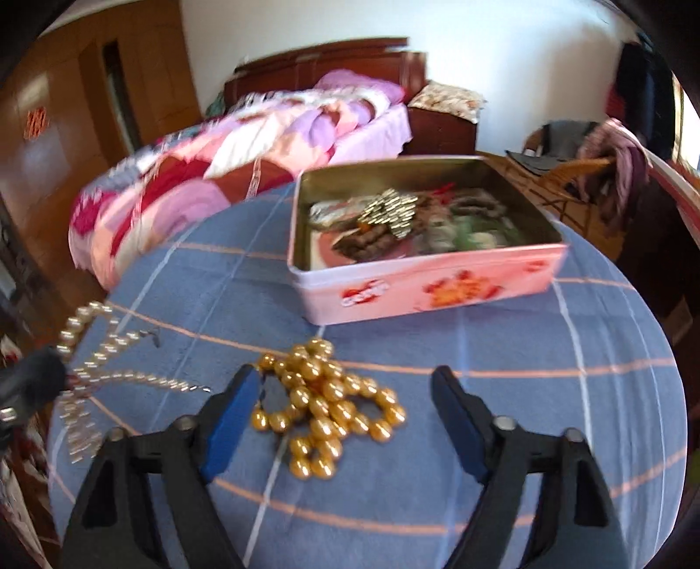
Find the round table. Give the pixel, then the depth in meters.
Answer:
[547,372], 0.129 meters

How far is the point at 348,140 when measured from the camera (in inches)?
37.87

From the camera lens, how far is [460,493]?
9.7 cm

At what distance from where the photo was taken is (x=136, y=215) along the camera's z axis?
584mm

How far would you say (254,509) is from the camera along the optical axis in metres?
0.100

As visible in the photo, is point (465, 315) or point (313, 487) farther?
point (465, 315)

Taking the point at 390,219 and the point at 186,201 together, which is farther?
the point at 186,201

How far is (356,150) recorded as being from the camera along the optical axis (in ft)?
3.329

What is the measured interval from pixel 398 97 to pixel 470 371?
6.611 ft

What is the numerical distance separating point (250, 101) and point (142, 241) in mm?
1956

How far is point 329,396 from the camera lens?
0.403 ft

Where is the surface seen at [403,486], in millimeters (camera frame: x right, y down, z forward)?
(30, 91, 105)

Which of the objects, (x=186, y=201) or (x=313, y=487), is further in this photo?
(x=186, y=201)

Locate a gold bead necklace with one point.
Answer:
[326, 400]

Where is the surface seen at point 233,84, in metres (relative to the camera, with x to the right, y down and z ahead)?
(-1.123, -2.236, 1.958)

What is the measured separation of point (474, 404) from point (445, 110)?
2.044 meters

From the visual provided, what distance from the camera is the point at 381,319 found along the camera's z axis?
0.175 metres

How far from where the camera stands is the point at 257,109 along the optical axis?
1.110m

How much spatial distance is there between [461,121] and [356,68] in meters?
0.925

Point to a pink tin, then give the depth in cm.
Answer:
(428, 284), 15.5 cm
